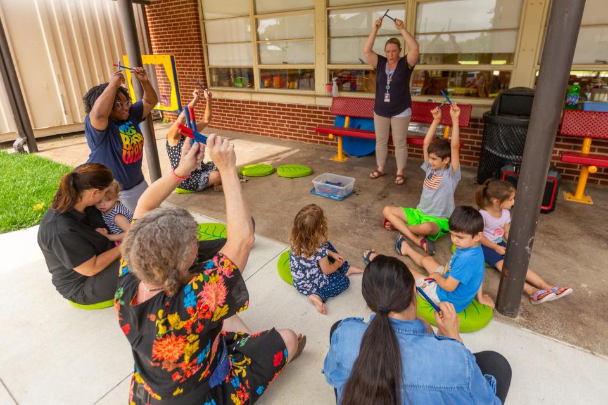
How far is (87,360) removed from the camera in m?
2.17

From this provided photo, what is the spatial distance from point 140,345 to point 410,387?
2.99 feet

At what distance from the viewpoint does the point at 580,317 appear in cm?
237

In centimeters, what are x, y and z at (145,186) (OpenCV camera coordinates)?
(-138, -14, 326)

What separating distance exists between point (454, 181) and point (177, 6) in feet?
23.3

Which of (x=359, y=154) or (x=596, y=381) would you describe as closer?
(x=596, y=381)

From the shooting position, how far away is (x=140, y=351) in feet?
4.30

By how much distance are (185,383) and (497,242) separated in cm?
244

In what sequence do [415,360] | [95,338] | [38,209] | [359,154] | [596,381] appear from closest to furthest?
1. [415,360]
2. [596,381]
3. [95,338]
4. [38,209]
5. [359,154]

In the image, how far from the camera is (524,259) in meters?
2.22

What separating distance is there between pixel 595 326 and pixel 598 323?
0.14 feet

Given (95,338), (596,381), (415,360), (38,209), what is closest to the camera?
(415,360)

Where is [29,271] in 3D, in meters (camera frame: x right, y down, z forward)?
(-2.26, 0.57, 3.09)

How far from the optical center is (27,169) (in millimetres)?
5527

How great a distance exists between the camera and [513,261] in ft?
7.38

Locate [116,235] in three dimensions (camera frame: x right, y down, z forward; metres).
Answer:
(-1.25, 0.22, 2.50)

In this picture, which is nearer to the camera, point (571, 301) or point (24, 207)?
point (571, 301)

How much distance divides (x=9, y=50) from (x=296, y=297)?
7.21m

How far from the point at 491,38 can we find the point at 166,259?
16.5 feet

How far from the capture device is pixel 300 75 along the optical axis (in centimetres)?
659

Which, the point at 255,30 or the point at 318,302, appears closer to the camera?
the point at 318,302

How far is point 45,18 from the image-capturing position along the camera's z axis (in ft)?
24.2

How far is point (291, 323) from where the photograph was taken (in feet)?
7.84
